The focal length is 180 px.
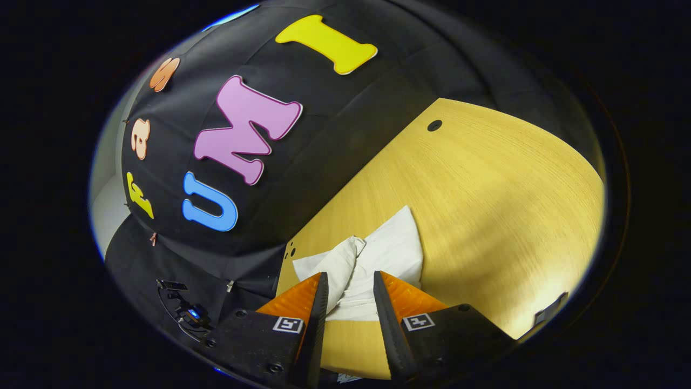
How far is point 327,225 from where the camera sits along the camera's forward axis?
2.073ft

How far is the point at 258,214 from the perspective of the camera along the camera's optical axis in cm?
68.8

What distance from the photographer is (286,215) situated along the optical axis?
728mm

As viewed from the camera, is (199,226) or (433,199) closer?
(433,199)

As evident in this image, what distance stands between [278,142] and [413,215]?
45.7cm

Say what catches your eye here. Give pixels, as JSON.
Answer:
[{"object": "trousers", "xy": [388, 243]}]

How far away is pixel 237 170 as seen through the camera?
20.61 inches

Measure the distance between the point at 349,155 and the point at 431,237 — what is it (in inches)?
16.90

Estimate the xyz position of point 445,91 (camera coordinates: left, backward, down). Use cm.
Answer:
(-36.1, -43.8, -44.7)

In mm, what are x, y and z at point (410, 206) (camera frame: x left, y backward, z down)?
(-138, -355, 17)

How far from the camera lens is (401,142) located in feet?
1.737

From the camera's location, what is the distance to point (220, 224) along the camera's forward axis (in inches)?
26.80

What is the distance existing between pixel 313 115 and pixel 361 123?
15.5 centimetres

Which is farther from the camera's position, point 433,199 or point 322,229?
point 322,229

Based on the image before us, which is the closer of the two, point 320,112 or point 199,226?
point 320,112

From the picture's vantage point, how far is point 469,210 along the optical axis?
0.228m

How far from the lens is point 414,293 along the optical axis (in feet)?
0.309

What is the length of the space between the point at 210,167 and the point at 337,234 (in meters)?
0.541
